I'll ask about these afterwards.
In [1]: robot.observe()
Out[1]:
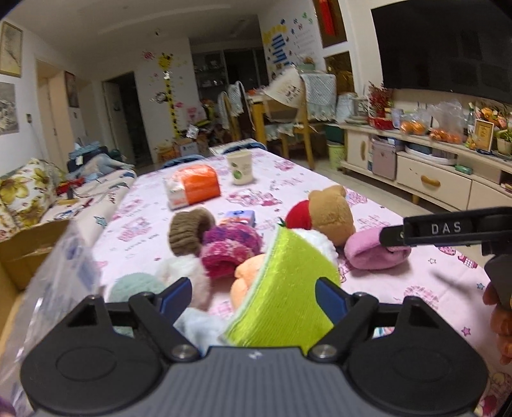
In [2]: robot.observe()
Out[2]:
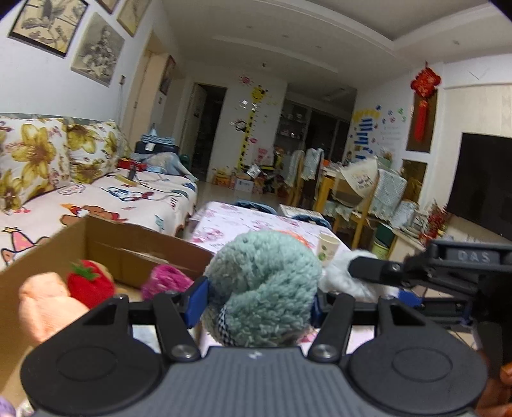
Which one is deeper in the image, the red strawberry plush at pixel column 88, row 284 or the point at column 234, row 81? point at column 234, row 81
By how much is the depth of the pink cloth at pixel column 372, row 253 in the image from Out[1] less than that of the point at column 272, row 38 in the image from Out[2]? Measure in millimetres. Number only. 1811
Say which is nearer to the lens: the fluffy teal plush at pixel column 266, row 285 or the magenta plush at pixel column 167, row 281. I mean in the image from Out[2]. fluffy teal plush
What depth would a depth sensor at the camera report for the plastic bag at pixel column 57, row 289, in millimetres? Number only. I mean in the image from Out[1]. 155
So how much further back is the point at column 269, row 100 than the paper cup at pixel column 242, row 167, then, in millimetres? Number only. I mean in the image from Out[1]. 1158
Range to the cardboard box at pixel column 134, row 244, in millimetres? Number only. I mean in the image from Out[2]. 268
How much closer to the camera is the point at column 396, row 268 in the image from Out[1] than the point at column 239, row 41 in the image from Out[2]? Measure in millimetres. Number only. 1979
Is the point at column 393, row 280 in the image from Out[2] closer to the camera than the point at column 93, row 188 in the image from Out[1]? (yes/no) Yes.
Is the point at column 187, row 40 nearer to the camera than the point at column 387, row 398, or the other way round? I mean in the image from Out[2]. point at column 387, row 398
